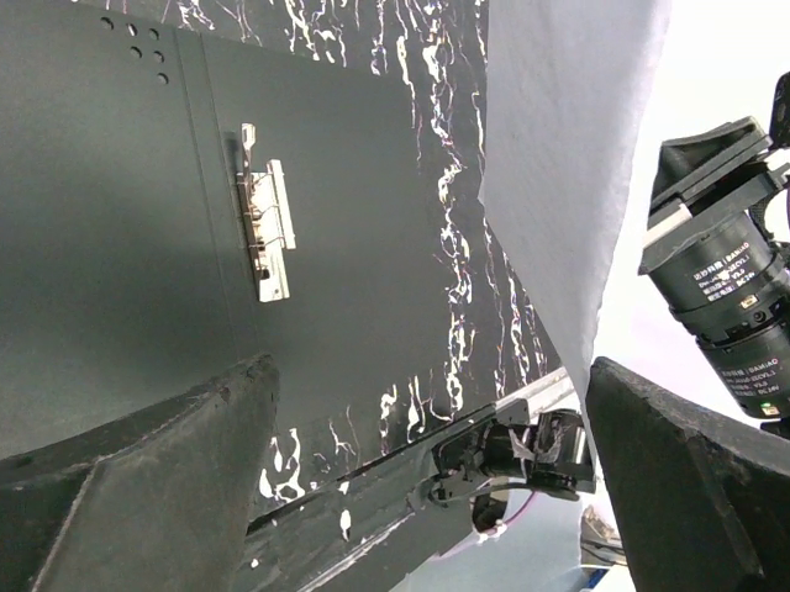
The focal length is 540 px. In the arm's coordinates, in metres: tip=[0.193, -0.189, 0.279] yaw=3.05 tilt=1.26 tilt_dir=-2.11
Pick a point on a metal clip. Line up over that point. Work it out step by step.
Metal clip: at (264, 197)
Going straight down, the gripper lands at: (65, 372)
Offset right in the image ≈ 0.117 m
Offset up in the image ≈ 0.135 m
Image right, in the arm's axes = (cos(yaw), sin(yaw)) = (cos(3.05), sin(3.05)) = (-0.996, 0.091)
Image up, in the arm's axes = (-sin(yaw), cos(yaw)) = (-0.091, -0.996)
Move = offset right × image right + offset up × image up = 0.117 × (-0.996, 0.091) + 0.135 × (-0.091, -0.996) = (-0.129, -0.124) m
New position = tip + move = (0.193, -0.189) + (-0.129, -0.124) = (0.064, -0.313) m
Length of the move = √((-0.129)² + (-0.124)²) = 0.179 m
Already lined up (within 0.02 m)? 0.179 ≥ 0.02, so no
